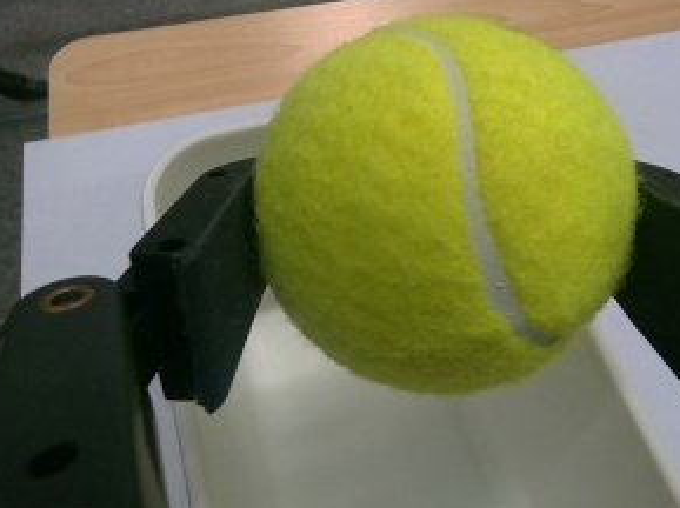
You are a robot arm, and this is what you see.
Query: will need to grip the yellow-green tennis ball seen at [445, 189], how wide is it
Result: 5.3cm
